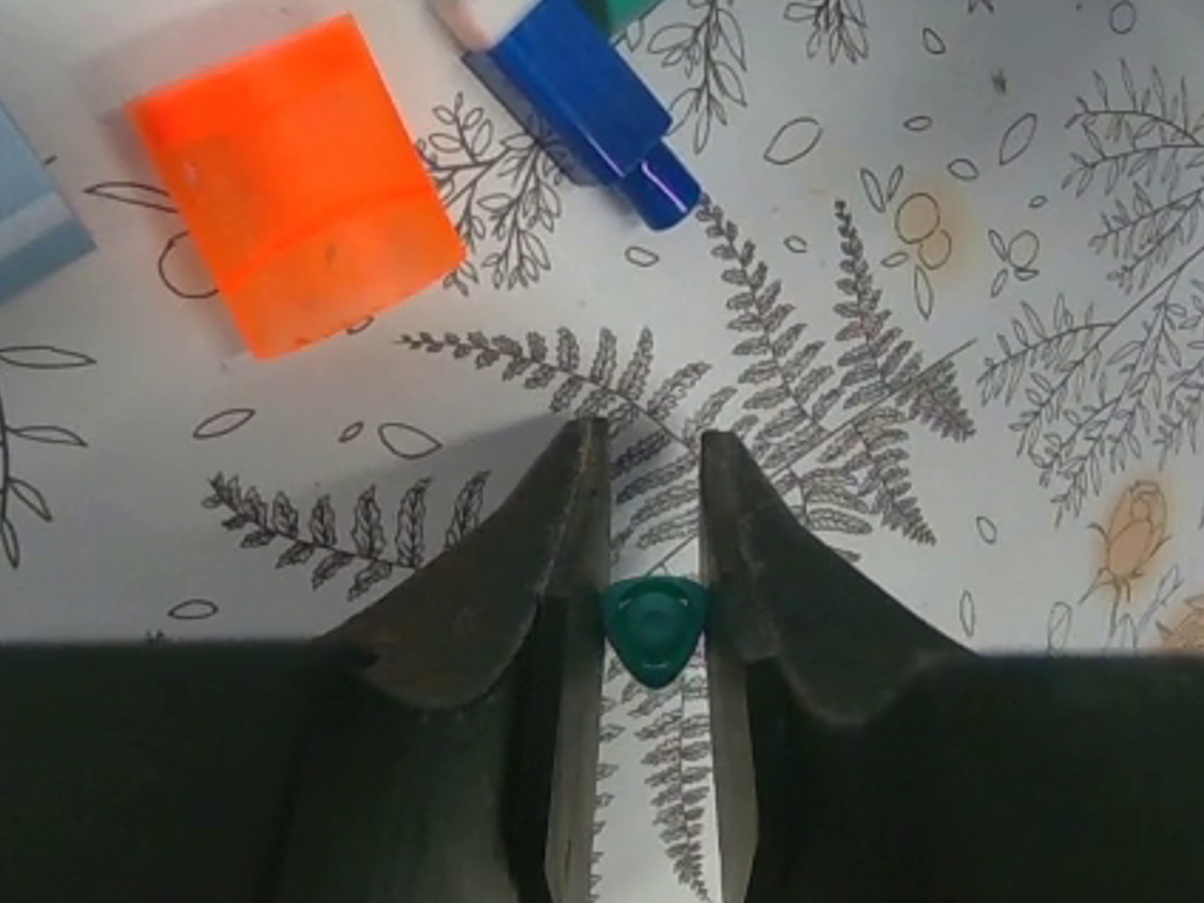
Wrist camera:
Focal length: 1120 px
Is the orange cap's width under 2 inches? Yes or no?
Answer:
Yes.
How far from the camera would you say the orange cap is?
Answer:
The distance between the lens and the orange cap is 4.7 inches.
